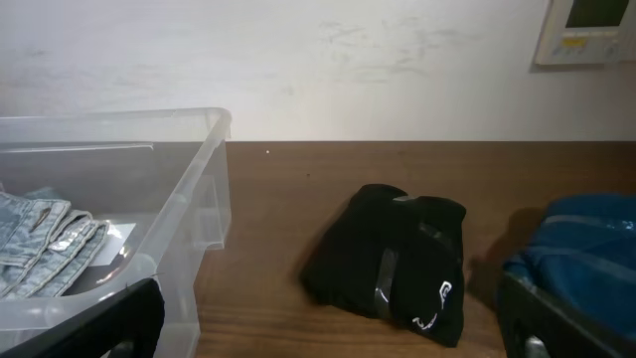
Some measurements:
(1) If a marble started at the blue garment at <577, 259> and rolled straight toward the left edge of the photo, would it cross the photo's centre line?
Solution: yes
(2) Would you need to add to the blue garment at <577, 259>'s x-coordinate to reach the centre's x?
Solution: no
